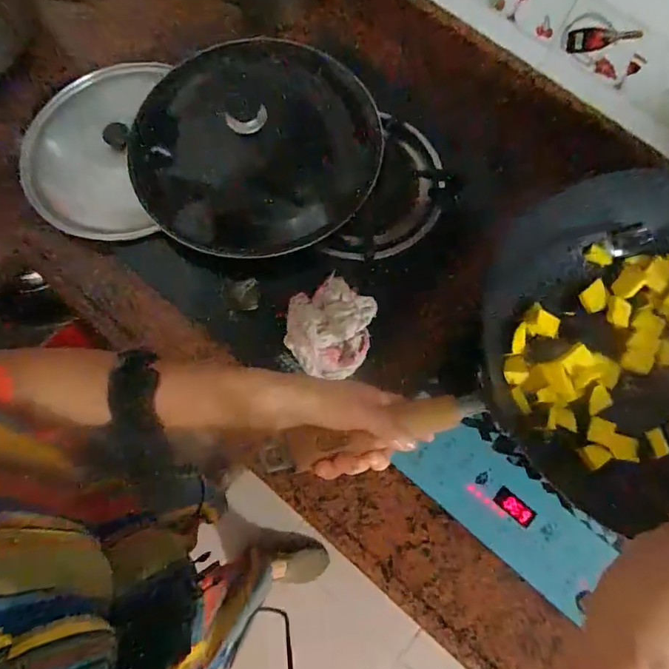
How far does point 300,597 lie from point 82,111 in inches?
40.80

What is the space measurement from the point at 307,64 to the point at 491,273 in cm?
36.6

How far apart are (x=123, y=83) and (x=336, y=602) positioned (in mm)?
1038

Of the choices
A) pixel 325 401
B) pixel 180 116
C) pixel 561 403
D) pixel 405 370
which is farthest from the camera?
pixel 180 116

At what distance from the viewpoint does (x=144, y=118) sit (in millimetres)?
655

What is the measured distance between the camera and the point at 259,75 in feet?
2.141

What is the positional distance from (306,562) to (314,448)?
2.962 ft

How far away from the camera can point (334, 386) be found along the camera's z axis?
403 mm

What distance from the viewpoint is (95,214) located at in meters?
0.620

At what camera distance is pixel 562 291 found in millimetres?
571

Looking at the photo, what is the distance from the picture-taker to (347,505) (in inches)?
21.75

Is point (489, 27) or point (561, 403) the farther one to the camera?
point (489, 27)

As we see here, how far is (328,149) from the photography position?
0.677 m

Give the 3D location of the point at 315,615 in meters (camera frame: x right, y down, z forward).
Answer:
(-0.039, 0.586, 1.028)

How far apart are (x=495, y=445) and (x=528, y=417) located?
0.045 m

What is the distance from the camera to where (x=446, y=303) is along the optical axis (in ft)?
1.937

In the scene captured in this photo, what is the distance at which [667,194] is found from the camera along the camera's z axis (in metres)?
0.528

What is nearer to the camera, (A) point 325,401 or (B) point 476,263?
(A) point 325,401

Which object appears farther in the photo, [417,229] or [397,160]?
[397,160]

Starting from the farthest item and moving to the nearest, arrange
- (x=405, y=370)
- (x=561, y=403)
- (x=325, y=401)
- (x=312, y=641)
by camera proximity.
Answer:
1. (x=312, y=641)
2. (x=405, y=370)
3. (x=561, y=403)
4. (x=325, y=401)

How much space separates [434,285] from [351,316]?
11.3 cm

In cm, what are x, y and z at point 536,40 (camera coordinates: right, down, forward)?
(24.4, -35.6, 59.0)

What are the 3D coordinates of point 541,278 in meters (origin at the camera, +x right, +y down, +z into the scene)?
(0.241, -0.065, 0.573)
